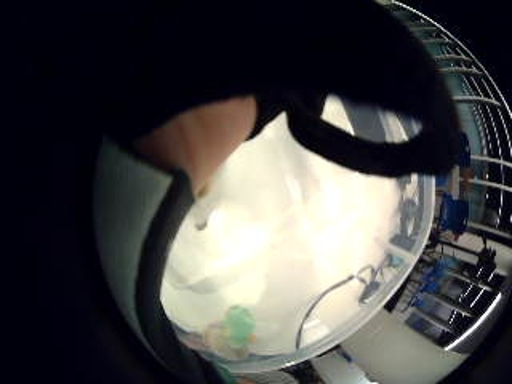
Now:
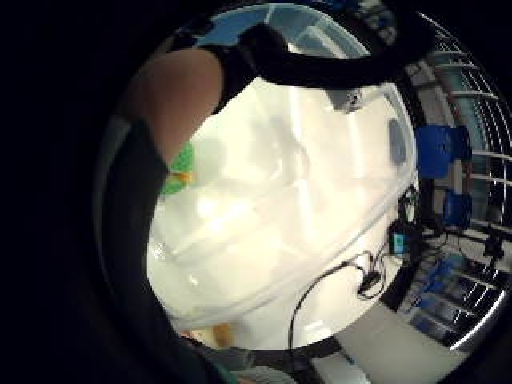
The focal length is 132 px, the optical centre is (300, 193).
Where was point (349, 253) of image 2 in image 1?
[354, 269]
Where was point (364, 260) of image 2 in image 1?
[366, 273]
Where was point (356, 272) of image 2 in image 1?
[359, 284]
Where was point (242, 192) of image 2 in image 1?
[254, 224]
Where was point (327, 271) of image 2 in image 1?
[333, 285]
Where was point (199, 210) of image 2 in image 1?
[210, 240]
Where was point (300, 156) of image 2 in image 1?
[310, 186]
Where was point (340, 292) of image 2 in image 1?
[344, 301]
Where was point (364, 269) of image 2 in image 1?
[366, 281]
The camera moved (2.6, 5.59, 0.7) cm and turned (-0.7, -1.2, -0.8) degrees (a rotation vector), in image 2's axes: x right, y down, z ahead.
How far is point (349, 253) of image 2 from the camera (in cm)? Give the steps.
Match in image 1: (354, 269)
Lens distortion: too large to triangulate
Depth ≈ 30.1 cm
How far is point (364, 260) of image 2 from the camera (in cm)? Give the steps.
Match in image 1: (366, 273)
Lens distortion: too large to triangulate
Depth ≈ 31.7 cm
